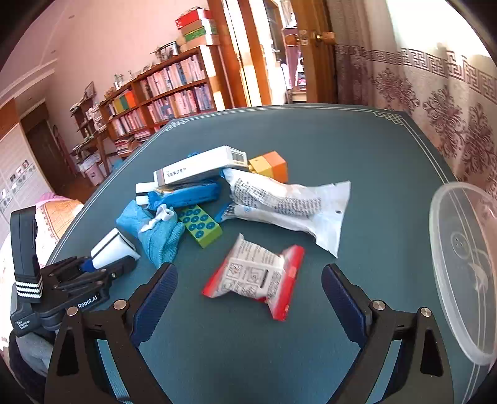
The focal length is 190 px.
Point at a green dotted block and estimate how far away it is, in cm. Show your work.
Location: (197, 222)
Edge pixels: (189, 232), (208, 215)
Span in the image = √((208 − 189)² + (232 − 215)²) = 25 px
Physical span ≈ 2.8 cm
Distance from the camera = focal length × physical span / span in the image = 190 × 2.8 / 25 = 21.3 cm
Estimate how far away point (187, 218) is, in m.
0.21
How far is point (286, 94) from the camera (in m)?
2.76
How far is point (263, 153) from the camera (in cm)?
30.5
